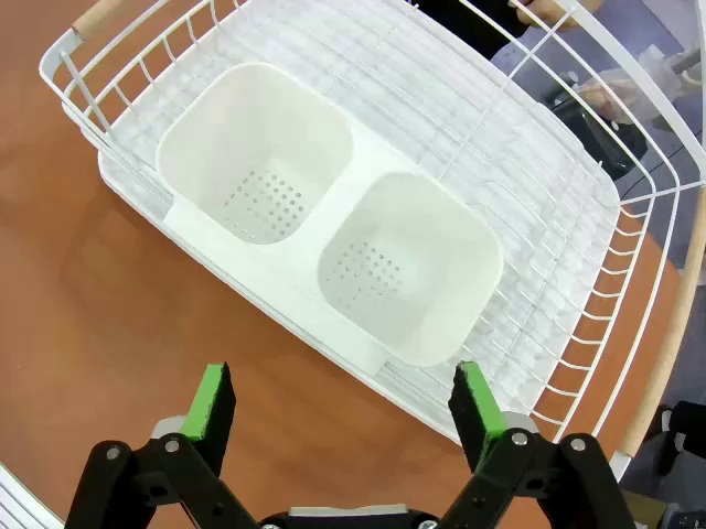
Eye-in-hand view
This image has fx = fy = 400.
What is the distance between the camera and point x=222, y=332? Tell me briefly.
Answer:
The camera sees point x=222, y=332 at a depth of 0.29 metres.
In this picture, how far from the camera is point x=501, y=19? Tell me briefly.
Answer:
Point x=501, y=19 appears at a camera distance of 0.54 metres.
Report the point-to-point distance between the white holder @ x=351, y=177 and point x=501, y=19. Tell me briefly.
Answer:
A straight line from the white holder @ x=351, y=177 to point x=501, y=19 would be 0.48 metres long.
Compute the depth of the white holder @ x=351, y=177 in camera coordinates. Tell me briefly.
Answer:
In this image, the depth of the white holder @ x=351, y=177 is roughly 0.31 metres.
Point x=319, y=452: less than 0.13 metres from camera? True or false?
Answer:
false
